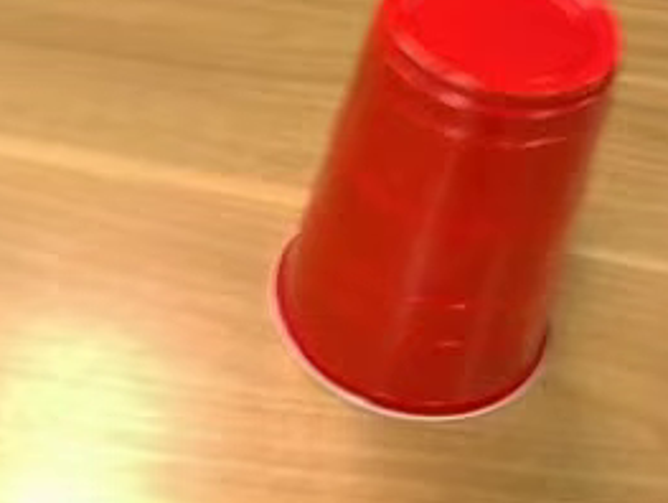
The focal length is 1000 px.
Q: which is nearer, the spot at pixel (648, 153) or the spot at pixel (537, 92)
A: The spot at pixel (537, 92)
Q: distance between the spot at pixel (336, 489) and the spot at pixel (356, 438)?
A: ~0.8 inches
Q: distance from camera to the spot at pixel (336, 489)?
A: ~11.5 inches
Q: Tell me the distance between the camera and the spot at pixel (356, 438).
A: ~12.1 inches
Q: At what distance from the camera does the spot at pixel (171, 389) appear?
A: ~12.1 inches
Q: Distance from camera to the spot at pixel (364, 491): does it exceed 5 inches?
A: Yes
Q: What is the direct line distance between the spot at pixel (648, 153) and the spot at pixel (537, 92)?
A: ~7.2 inches
